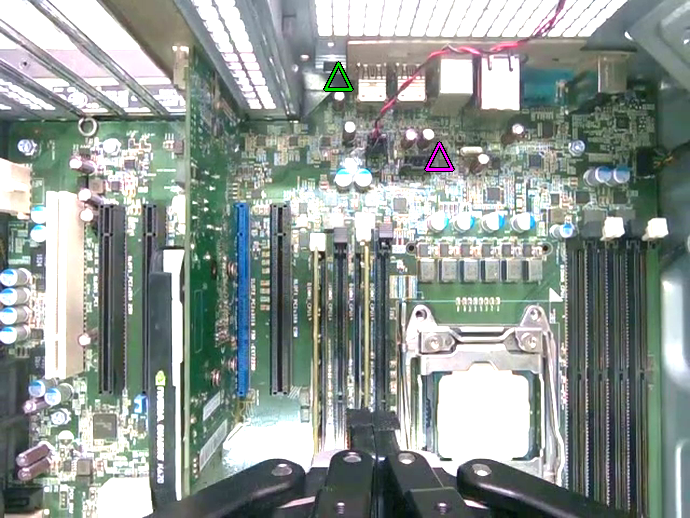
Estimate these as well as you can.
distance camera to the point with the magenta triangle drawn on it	210 mm
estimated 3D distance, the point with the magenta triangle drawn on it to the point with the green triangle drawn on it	62 mm
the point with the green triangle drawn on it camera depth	198 mm
